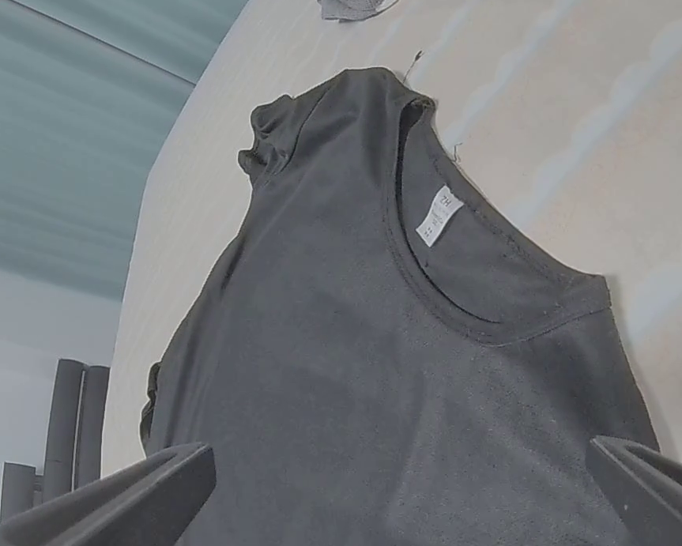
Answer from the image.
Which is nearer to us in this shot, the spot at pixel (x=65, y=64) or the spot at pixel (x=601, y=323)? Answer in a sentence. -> Weighing the spot at pixel (x=65, y=64) against the spot at pixel (x=601, y=323) for camera distance, the nearer is the spot at pixel (x=601, y=323).
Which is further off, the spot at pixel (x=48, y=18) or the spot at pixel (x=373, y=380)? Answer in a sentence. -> As for the spot at pixel (x=48, y=18) and the spot at pixel (x=373, y=380), the farther away is the spot at pixel (x=48, y=18).
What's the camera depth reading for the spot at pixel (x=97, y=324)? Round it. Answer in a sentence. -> The distance from the camera to the spot at pixel (x=97, y=324) is 2.4 meters.
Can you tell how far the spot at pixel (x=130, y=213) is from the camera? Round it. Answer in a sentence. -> The camera is separated from the spot at pixel (x=130, y=213) by 2.1 meters.
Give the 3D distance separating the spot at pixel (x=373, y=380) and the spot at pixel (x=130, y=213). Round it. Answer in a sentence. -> In the real scene, the spot at pixel (x=373, y=380) and the spot at pixel (x=130, y=213) are separated by 2.2 meters, point to point.
